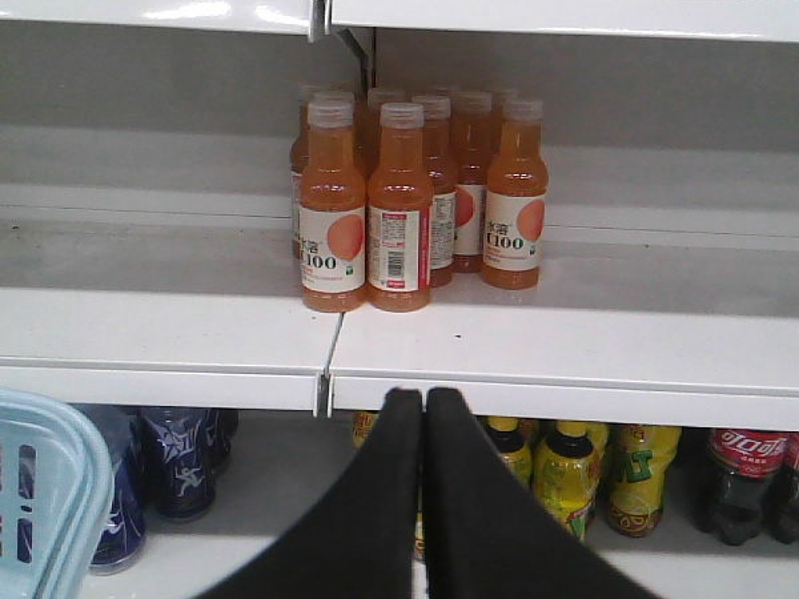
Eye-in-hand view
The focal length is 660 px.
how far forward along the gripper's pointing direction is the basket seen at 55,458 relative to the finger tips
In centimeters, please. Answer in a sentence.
The approach-axis offset between the TCP and the basket seen at 55,458 is 17.1 cm.
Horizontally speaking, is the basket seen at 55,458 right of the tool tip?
no
